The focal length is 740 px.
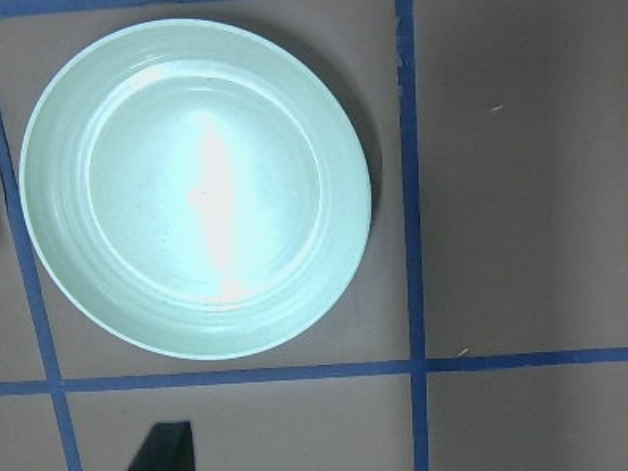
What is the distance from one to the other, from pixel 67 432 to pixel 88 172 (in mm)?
187

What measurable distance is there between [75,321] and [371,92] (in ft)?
0.775

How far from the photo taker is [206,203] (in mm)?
443

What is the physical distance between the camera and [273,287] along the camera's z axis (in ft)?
1.486

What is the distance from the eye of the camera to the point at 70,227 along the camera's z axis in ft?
1.459

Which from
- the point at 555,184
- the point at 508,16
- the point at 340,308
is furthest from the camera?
the point at 340,308

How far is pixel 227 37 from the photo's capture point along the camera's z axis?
0.398 meters

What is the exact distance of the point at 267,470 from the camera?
1.670ft

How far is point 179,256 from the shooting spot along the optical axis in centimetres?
45.3

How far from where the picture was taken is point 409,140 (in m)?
0.429

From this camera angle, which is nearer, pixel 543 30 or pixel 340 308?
pixel 543 30

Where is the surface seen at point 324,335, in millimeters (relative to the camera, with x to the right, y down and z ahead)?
(7, 64, 473)

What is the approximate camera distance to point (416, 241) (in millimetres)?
448

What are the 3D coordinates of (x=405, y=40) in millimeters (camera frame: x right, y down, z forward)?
(51, -108, 411)

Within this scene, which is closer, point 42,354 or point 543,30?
point 543,30

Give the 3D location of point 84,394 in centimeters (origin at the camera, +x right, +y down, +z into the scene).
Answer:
(-15.1, 10.5, 49.8)

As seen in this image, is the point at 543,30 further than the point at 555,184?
No

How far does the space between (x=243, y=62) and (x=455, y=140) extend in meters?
0.128

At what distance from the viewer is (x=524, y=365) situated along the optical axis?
0.471 meters

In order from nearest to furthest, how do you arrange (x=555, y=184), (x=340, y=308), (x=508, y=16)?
(x=508, y=16) → (x=555, y=184) → (x=340, y=308)

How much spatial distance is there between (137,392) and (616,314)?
314 mm

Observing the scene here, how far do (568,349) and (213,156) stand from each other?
25.3cm

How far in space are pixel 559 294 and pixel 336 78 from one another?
190 mm
